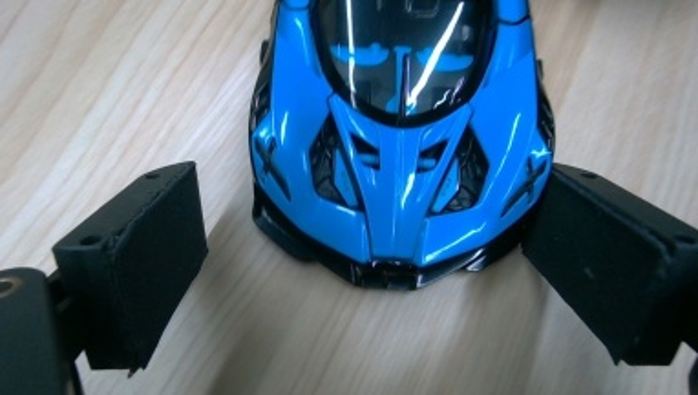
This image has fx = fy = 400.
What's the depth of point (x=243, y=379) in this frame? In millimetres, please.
About 90mm
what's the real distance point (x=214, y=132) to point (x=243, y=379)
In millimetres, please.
About 65mm
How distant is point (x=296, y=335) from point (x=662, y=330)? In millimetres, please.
About 70mm
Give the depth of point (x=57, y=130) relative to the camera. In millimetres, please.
About 109mm
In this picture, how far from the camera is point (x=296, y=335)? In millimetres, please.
About 94mm
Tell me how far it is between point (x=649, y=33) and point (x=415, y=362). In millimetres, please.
About 128mm
